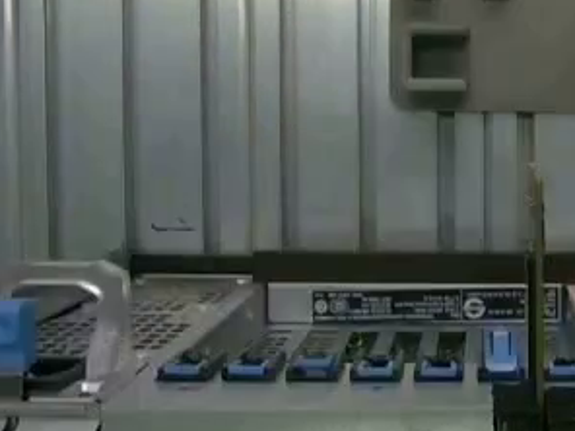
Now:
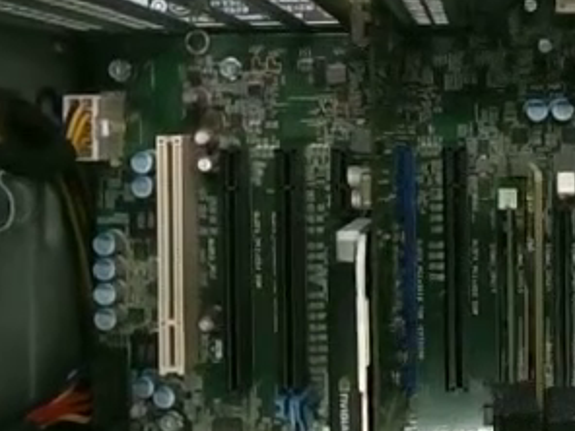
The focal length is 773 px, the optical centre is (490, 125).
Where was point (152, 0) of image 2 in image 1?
hidden
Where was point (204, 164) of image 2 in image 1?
out of view
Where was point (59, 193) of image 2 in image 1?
out of view
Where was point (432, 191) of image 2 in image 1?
out of view
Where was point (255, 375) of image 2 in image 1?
out of view
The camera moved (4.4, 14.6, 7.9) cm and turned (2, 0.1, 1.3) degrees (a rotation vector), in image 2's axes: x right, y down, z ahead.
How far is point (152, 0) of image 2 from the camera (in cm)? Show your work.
Match in image 1: hidden, so can't triangulate
Depth by eye ≈ 22.6 cm
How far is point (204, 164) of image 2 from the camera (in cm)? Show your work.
Match in image 1: out of view, so can't triangulate
Depth by eye ≈ 27.5 cm
